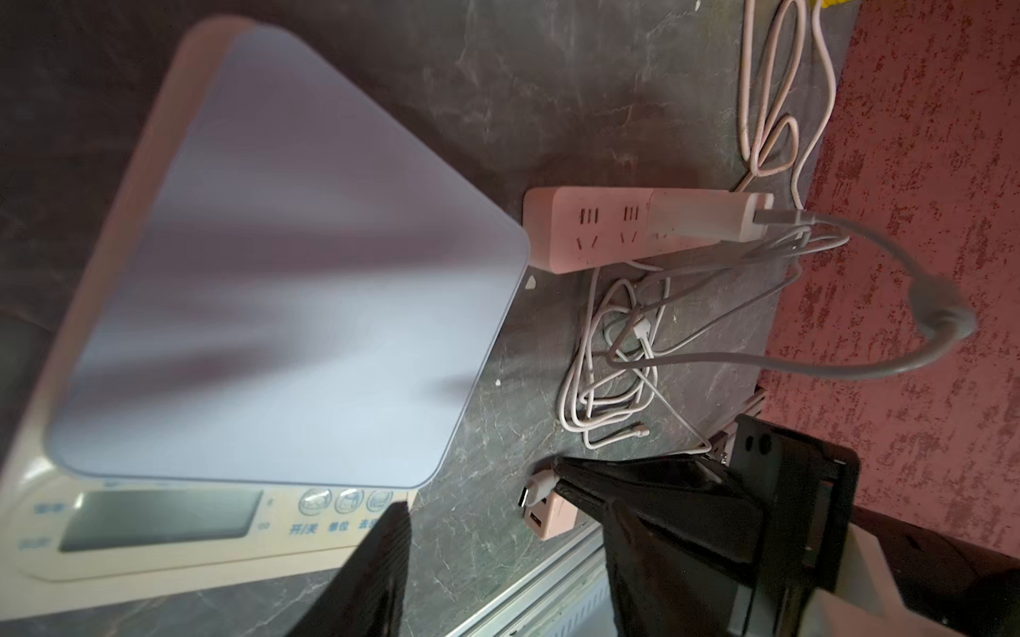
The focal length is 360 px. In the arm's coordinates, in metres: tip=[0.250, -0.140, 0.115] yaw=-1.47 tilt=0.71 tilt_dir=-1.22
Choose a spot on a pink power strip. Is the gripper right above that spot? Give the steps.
Pink power strip: pixel (607, 226)
Where the gripper would land: (394, 403)
Offset right in the image ≈ 0.145 m
Offset up in the image ≈ 0.059 m
Image right, in the arm's axes = (cos(yaw), sin(yaw)) = (cos(-1.47), sin(-1.47)) = (0.101, -0.995)
Image up, in the arm's axes = (-sin(yaw), cos(yaw)) = (0.995, 0.101)
Move = offset right · image right + offset up · image up = 0.145 · (0.101, -0.995) + 0.059 · (0.995, 0.101) = (0.073, -0.138) m
Goal = tip + move = (0.250, -0.140) + (0.073, -0.138) = (0.323, -0.278) m
Length of the move = √(0.073² + (-0.138)²) = 0.156 m
Lined up (within 0.02 m)? 0.156 ≥ 0.02, so no
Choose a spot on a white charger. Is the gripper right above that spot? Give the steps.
White charger: pixel (707, 215)
Where the gripper would land: (394, 403)
Offset right in the image ≈ 0.186 m
Offset up in the image ≈ 0.065 m
Image right, in the arm's axes = (cos(yaw), sin(yaw)) = (cos(-1.47), sin(-1.47)) = (0.101, -0.995)
Image up, in the arm's axes = (-sin(yaw), cos(yaw)) = (0.995, 0.101)
Move = offset right · image right + offset up · image up = 0.186 · (0.101, -0.995) + 0.065 · (0.995, 0.101) = (0.083, -0.179) m
Goal = tip + move = (0.250, -0.140) + (0.083, -0.179) = (0.333, -0.319) m
Length of the move = √(0.083² + (-0.179)²) = 0.197 m
Lined up (within 0.02 m)? 0.197 ≥ 0.02, so no
